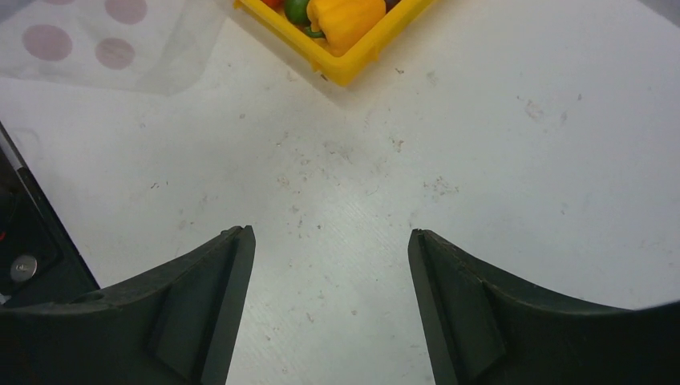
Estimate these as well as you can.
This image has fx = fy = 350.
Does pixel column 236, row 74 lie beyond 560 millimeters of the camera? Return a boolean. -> false
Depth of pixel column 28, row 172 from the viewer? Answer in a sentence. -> The picture puts pixel column 28, row 172 at a depth of 420 millimeters.
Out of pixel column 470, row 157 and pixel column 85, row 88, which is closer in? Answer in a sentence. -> From the camera's viewpoint, the closer of pixel column 470, row 157 and pixel column 85, row 88 is pixel column 470, row 157.
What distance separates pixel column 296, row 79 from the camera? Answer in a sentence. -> From where the picture was taken, pixel column 296, row 79 is about 429 millimeters away.
